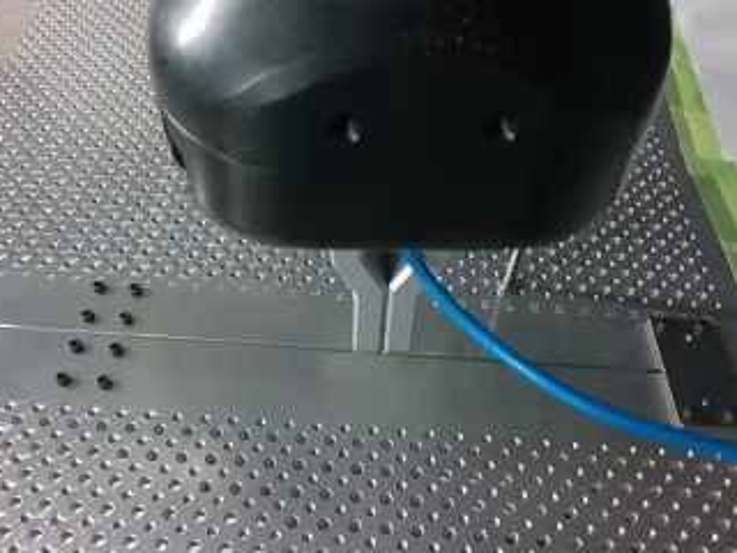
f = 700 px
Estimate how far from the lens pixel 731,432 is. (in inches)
About 20.1 inches.
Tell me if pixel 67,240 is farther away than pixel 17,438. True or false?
True.
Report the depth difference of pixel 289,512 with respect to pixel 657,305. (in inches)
About -5.7 inches.
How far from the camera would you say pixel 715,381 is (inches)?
About 21.2 inches.
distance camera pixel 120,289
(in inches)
About 22.3 inches.
